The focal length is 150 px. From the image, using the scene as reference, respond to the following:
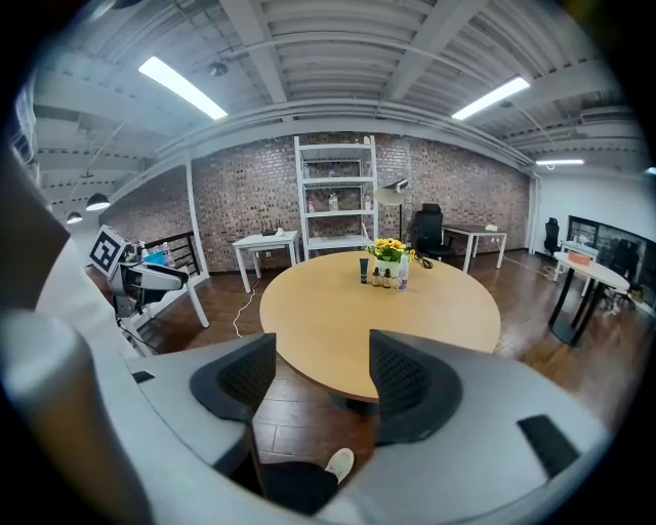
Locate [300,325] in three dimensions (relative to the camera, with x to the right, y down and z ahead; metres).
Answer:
(-0.072, 0.210, 0.448)

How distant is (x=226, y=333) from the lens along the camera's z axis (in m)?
1.377

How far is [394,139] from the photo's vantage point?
220.1 cm

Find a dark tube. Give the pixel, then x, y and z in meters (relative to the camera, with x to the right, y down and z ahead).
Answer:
(364, 271), at (0.175, 0.061, 0.657)

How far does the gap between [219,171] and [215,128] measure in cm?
78.4

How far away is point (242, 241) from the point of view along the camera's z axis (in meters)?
2.046

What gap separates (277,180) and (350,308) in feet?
8.393

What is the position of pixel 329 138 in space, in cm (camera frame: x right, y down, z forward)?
(9.0, -197.5, 221.5)

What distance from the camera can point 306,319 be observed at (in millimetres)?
475

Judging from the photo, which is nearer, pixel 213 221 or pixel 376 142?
pixel 376 142

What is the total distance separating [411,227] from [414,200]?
496mm

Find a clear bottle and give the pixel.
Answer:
[403,272]

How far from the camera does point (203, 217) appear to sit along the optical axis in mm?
2541

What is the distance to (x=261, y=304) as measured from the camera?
567 millimetres

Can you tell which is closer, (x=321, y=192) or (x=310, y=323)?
(x=310, y=323)

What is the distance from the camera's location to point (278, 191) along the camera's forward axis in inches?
96.91

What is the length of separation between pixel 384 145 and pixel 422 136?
0.824 metres

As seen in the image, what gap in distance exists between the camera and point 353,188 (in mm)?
2446

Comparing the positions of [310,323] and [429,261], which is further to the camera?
[429,261]
